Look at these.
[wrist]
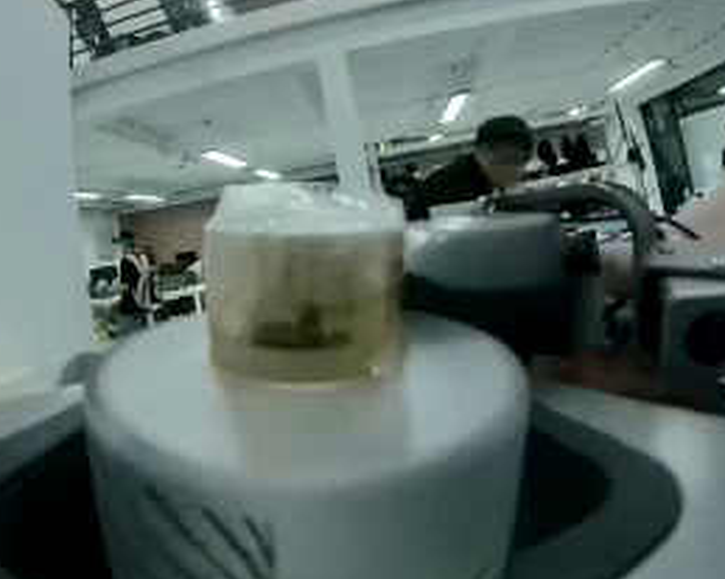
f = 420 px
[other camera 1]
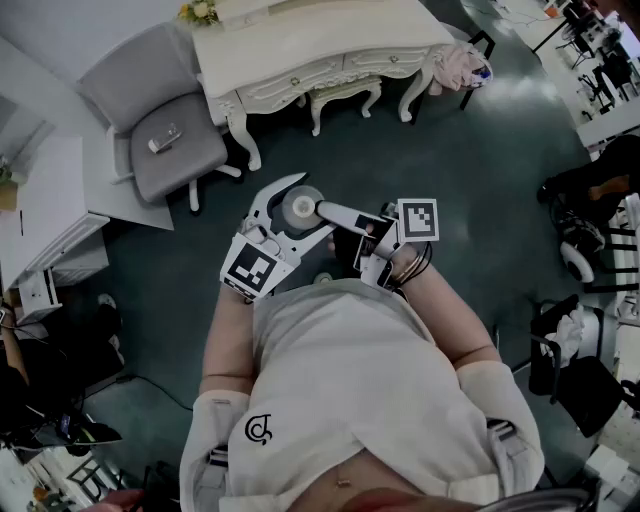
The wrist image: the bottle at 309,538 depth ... 2.6in.
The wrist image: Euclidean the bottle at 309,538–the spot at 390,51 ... 131.5in.
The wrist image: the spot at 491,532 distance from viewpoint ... 3.3in.
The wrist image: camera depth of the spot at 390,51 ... 112.6in.
